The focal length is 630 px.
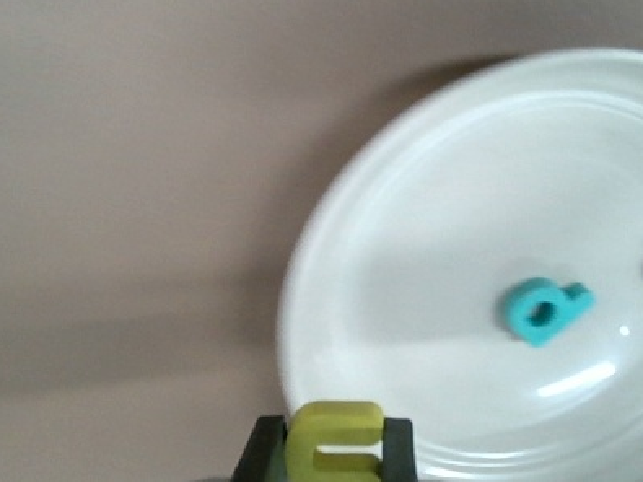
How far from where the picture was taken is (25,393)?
246 millimetres

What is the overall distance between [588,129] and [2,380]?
0.232 m

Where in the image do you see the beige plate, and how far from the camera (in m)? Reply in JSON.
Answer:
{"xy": [409, 240], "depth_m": 0.228}

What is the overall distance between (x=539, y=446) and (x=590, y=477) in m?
0.027

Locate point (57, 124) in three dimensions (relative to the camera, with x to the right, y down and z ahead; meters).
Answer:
(-0.084, -0.037, 0.207)

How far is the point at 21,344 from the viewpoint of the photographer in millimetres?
238

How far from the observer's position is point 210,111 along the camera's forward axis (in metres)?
0.209

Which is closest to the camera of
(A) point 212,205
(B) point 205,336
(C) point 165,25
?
(C) point 165,25

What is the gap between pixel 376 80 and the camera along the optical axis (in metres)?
0.208

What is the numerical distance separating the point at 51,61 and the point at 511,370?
20.3cm

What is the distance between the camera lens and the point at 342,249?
8.68 inches

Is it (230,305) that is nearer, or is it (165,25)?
(165,25)

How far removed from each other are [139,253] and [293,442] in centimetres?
10.7

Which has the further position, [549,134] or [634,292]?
[634,292]

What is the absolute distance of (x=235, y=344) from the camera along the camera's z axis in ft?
0.803

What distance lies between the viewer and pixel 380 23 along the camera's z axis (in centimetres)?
20.1

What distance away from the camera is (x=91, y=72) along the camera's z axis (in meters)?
0.202

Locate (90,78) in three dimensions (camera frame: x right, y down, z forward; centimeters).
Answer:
(-7.2, -5.1, 20.2)
